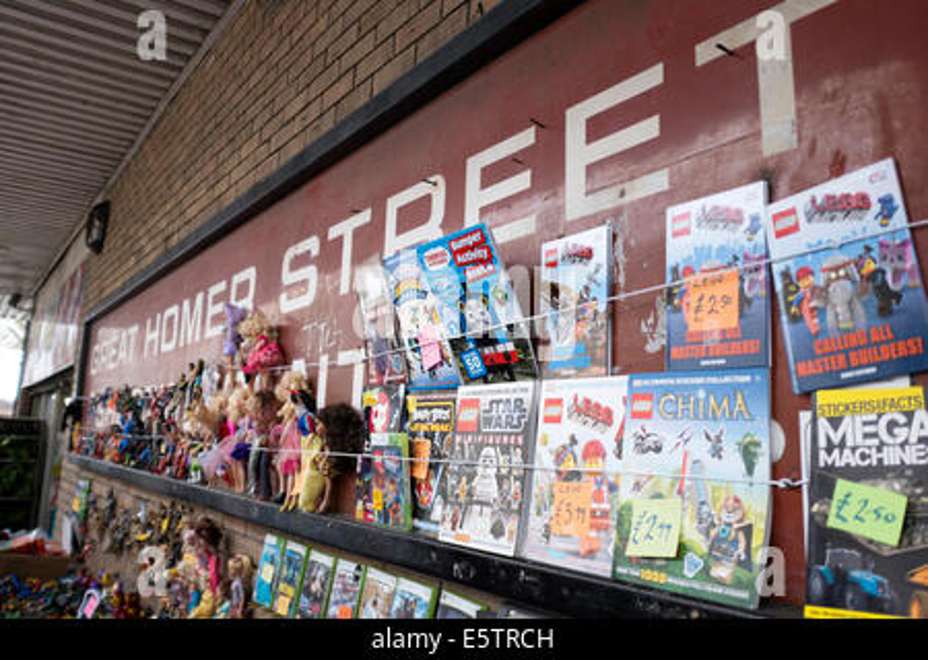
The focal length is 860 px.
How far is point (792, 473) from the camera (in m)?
0.977
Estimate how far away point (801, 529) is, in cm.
96.1
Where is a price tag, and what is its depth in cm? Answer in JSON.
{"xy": [867, 512], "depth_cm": 90.4}
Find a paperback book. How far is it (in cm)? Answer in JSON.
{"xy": [696, 483], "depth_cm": 103.8}
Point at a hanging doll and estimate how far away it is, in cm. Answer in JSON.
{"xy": [291, 432], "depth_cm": 181.0}
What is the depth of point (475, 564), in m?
1.241
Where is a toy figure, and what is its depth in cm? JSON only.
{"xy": [318, 454], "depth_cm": 166.1}
